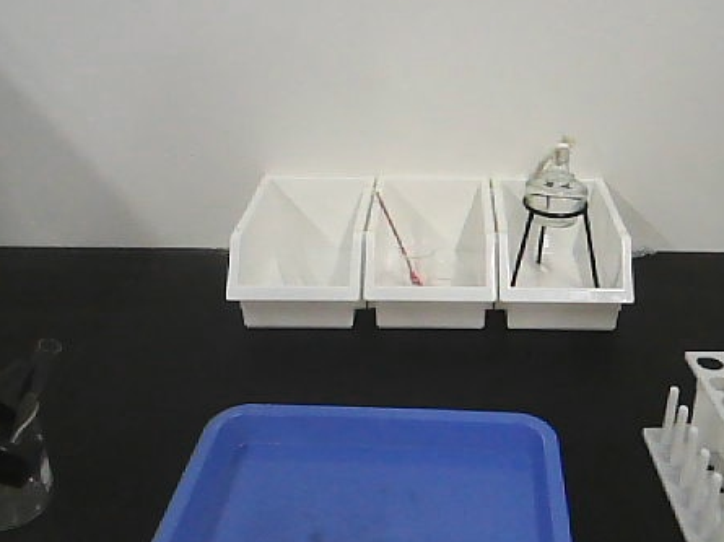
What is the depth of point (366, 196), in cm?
108.4
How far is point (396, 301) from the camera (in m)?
0.937
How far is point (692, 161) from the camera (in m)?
1.092
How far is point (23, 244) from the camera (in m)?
1.163
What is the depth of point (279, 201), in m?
1.104
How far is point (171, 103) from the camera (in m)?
1.071
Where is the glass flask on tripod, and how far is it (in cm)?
(557, 196), 100.5 cm
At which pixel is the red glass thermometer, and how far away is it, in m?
(415, 277), 1.039 m
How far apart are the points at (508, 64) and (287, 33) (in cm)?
28.8
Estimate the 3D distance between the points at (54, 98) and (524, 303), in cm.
68.7
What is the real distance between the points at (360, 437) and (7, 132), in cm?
69.1
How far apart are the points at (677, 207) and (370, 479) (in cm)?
60.6
